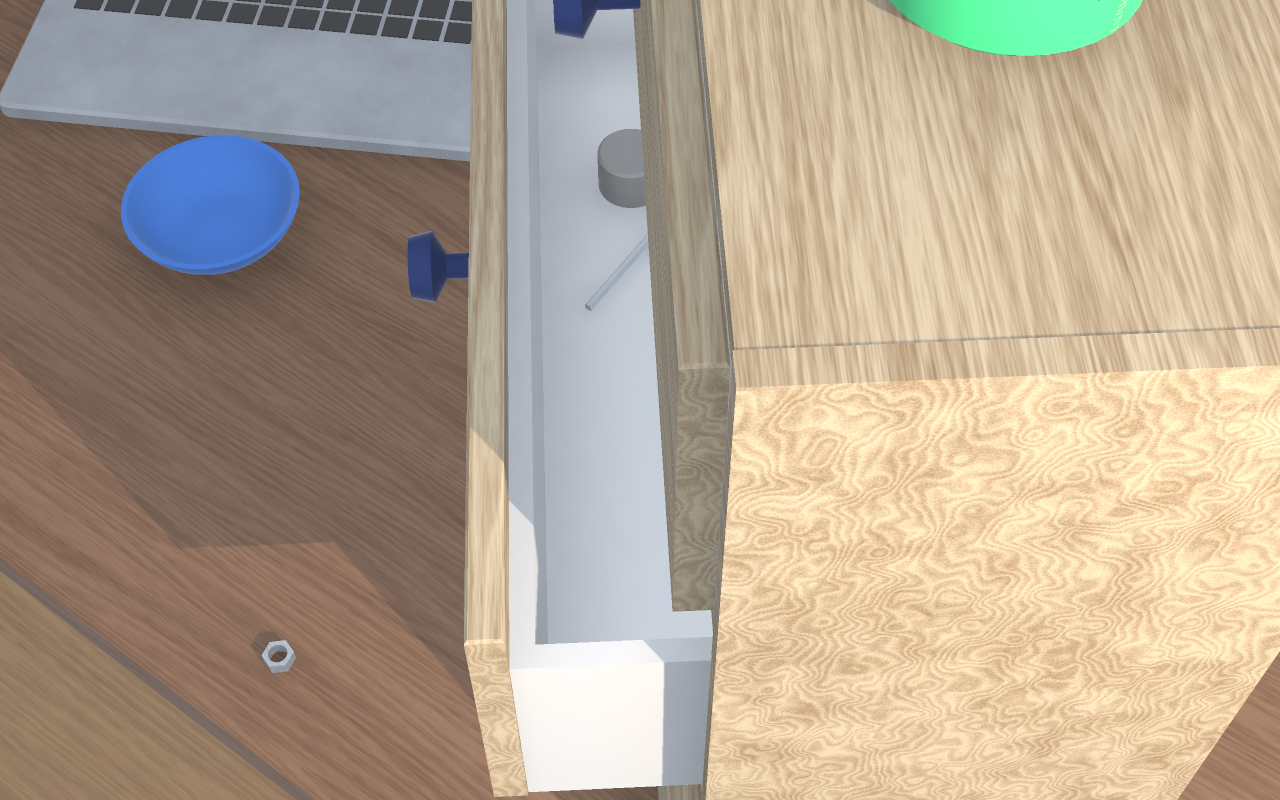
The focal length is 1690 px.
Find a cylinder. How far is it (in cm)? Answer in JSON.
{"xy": [622, 169], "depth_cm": 73.6}
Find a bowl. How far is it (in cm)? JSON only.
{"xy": [211, 204], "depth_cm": 94.5}
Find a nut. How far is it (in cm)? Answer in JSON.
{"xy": [273, 650], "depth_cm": 79.0}
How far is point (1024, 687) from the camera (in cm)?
50.6
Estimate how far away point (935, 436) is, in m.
0.39
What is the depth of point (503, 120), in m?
0.62
